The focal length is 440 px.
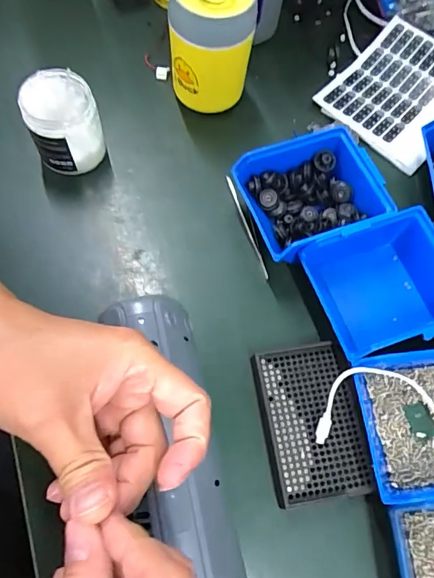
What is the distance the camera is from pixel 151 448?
23.2 cm

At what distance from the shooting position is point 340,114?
568 mm

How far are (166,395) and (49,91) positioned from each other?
38.9cm

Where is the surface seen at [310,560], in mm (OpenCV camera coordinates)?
(80, 233, 378)

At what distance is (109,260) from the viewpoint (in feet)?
1.537

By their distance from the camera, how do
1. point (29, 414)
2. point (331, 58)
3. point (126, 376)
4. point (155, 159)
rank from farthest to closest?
point (331, 58) → point (155, 159) → point (126, 376) → point (29, 414)

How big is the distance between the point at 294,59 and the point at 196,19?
21.6 centimetres

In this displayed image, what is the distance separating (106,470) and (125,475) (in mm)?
15

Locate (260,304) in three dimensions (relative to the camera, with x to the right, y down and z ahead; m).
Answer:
(0.046, 0.016, 0.462)

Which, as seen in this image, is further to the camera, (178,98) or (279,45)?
(279,45)

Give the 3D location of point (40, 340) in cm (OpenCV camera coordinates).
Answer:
(-8.7, 2.5, 21.8)

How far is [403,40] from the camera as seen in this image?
0.605m

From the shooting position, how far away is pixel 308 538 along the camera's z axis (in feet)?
1.258

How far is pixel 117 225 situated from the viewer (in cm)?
48.8

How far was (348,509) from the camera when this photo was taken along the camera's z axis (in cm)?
39.2

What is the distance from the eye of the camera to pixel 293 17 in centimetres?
62.3

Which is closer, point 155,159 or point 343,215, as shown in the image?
point 343,215

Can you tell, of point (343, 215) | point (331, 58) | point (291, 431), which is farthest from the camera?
point (331, 58)

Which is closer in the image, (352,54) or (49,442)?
(49,442)

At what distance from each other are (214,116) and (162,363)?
42.2 centimetres

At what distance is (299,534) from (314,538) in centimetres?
1.4

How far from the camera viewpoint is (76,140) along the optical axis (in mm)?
461

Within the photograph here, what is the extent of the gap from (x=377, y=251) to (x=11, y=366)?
1.318ft
